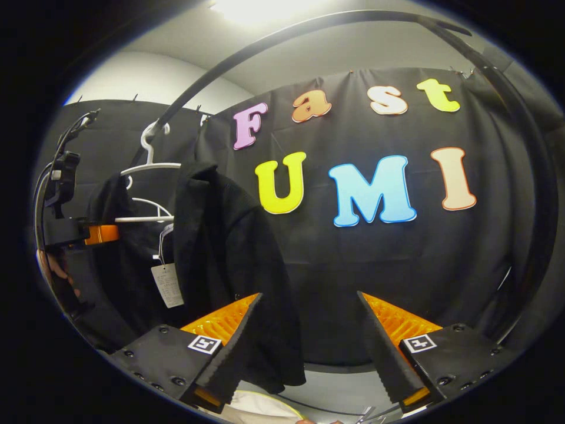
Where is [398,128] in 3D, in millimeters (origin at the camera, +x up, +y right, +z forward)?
(422, 486, 627)

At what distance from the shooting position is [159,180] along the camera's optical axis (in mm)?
1062

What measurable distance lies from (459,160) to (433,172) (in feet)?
0.52

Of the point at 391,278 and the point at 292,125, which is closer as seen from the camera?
the point at 391,278

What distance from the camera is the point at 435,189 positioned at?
54.6 centimetres

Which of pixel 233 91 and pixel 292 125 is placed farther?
pixel 233 91

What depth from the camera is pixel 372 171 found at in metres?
0.68

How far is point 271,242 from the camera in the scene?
290mm

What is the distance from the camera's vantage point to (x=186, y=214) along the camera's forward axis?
233 mm

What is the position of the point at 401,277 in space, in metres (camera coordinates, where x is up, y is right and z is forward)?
(-0.297, 0.458, 0.591)

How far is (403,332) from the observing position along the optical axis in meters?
0.07

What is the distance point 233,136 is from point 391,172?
0.95 metres

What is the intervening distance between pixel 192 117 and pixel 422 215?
5.365 feet

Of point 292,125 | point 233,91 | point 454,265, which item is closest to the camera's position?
point 454,265

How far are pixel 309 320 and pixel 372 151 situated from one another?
92.0 cm

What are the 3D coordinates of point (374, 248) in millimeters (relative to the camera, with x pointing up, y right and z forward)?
(-160, 352, 652)

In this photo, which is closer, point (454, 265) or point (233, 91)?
point (454, 265)

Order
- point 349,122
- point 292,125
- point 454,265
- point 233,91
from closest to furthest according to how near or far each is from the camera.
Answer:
point 454,265 < point 349,122 < point 292,125 < point 233,91

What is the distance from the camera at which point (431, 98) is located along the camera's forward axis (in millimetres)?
525

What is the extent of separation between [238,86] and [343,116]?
2.36m

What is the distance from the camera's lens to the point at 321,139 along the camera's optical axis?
31.65 inches

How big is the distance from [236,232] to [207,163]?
4.89 inches

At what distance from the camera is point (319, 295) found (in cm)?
73.7
